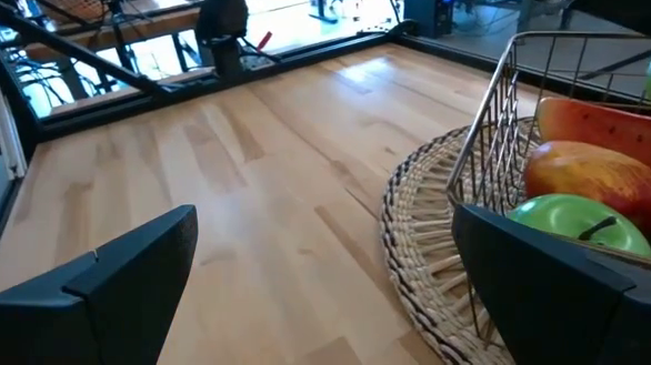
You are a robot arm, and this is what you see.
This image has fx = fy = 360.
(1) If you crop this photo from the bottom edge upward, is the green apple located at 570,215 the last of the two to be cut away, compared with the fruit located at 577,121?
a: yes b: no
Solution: b: no
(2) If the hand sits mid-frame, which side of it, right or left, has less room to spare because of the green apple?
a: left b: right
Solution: b: right
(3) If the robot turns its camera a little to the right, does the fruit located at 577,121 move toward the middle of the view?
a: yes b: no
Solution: a: yes
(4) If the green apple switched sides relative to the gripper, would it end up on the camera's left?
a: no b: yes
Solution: b: yes
